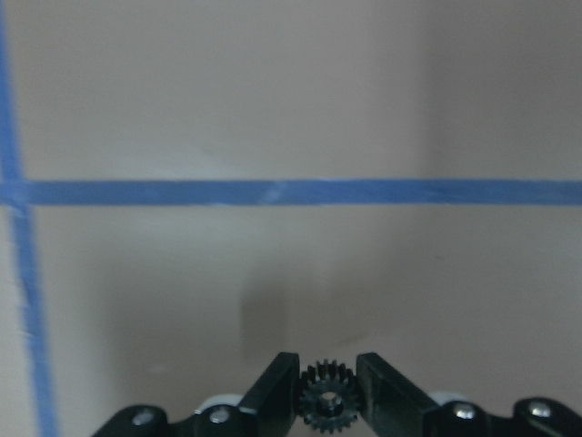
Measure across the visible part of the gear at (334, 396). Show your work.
Real size ~ 1.8 cm
Edge pixels: (299, 396), (359, 396)
Size in the image = 359 - 299 = 60 px
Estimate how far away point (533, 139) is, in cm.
16.6
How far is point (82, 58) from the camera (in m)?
0.163
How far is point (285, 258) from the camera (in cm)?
17.4
